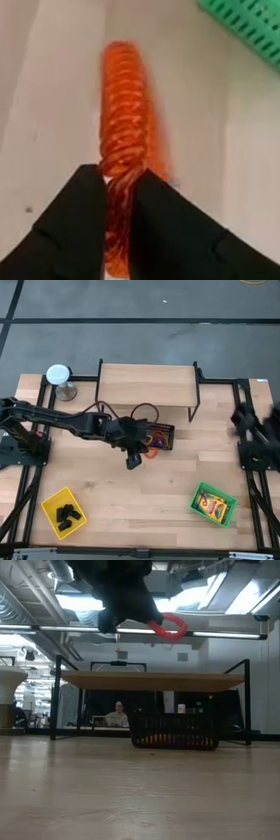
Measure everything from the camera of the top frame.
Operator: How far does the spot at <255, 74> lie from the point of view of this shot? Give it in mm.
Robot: about 382 millimetres
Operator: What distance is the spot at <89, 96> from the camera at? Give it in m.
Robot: about 0.318 metres
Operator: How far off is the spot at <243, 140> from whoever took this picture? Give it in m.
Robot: about 0.356 metres
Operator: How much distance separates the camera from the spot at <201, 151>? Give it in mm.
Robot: about 338 millimetres
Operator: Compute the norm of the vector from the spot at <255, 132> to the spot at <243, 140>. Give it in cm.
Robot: about 1.3 centimetres
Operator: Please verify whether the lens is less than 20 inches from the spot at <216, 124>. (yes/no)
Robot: yes
